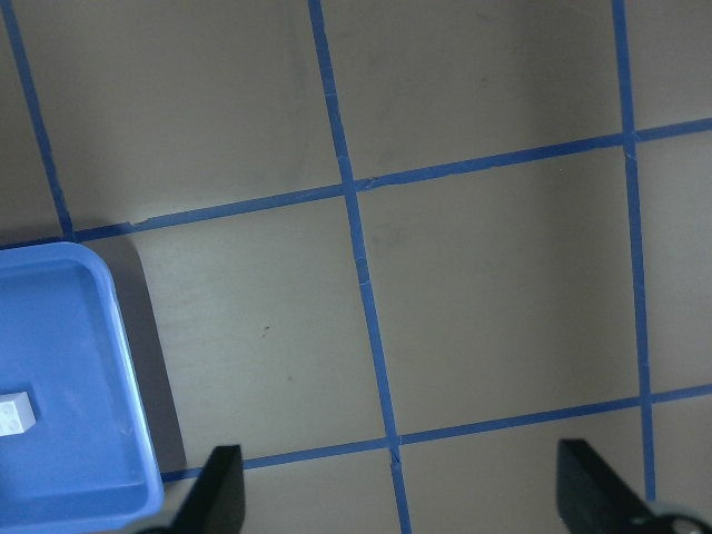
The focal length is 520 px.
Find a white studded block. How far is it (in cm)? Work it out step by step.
Position in the image: (16, 411)
Edge pixels: (12, 394), (18, 433)
Span in the image = √((18 - 12)² + (433 - 394)²) = 39 px
Physical span ≈ 3.5 cm
Distance from the camera = focal length × physical span / span in the image = 520 × 3.5 / 39 = 46.7 cm
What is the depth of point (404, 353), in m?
0.474
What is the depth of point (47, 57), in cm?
41.7
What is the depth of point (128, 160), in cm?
43.5
